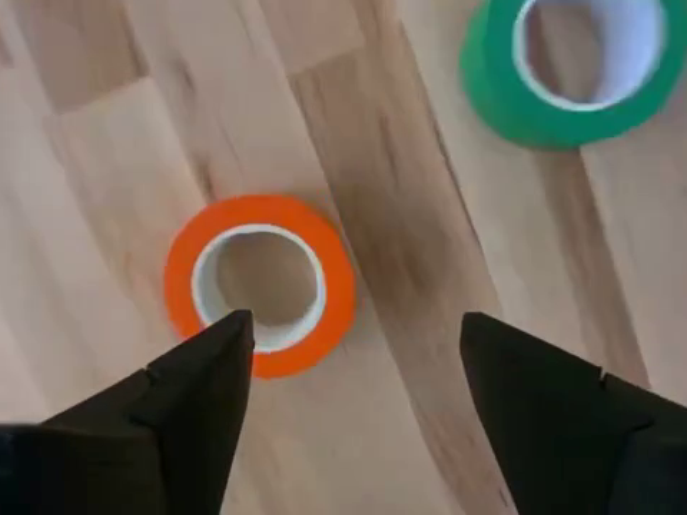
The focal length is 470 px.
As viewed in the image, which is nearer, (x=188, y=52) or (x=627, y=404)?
(x=627, y=404)

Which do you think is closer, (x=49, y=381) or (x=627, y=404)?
(x=627, y=404)

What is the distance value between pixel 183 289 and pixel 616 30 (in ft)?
0.54

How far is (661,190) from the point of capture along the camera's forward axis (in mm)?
174

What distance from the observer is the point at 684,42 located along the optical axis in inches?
5.62

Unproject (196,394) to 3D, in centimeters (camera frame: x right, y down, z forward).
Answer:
(-2.2, 2.1, 6.8)

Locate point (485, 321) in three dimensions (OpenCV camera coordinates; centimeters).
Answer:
(3.0, 1.4, 10.0)

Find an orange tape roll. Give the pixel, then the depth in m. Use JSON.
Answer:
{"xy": [259, 283], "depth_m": 0.173}

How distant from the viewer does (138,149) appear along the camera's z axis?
0.542 feet

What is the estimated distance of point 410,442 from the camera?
0.18 m

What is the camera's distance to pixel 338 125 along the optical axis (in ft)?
0.55

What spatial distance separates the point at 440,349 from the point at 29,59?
185 mm

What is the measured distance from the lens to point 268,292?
0.17 metres

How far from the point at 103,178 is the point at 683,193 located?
0.698ft

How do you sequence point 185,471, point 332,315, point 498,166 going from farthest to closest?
point 498,166, point 332,315, point 185,471

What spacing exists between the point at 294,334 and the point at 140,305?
0.06m

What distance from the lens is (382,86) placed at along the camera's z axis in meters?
0.17

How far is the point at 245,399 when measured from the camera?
96 mm
